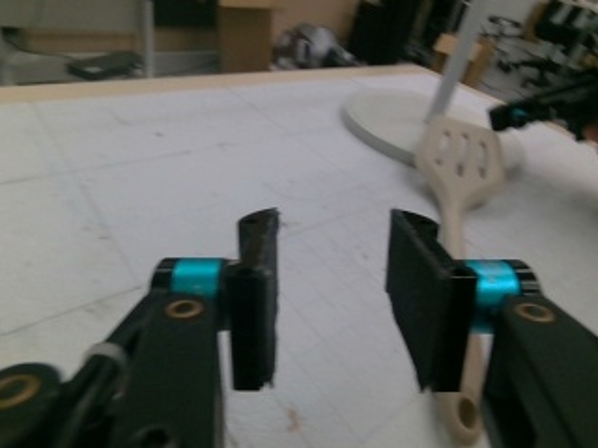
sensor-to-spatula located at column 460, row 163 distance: 36 cm
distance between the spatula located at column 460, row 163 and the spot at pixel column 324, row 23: 307 cm
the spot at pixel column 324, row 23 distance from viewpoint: 306 cm
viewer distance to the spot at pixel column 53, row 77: 197 cm
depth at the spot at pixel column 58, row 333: 19 cm
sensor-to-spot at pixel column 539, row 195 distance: 39 cm
